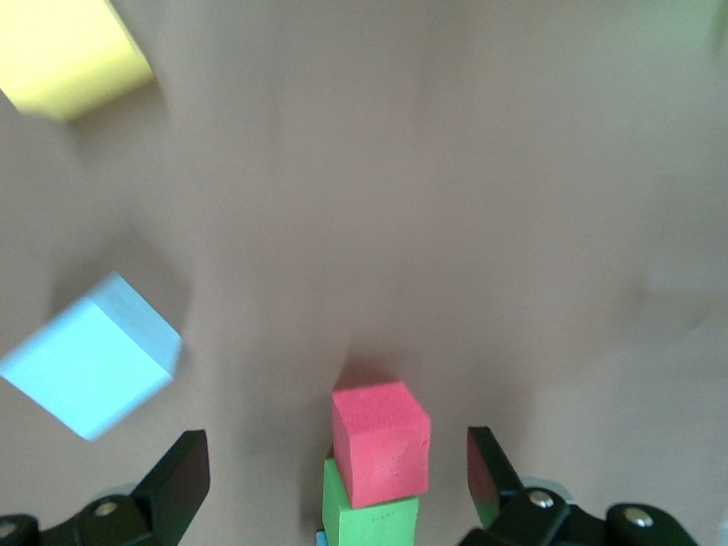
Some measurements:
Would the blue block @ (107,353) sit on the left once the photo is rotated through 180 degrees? no
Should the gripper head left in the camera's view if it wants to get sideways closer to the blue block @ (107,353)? yes
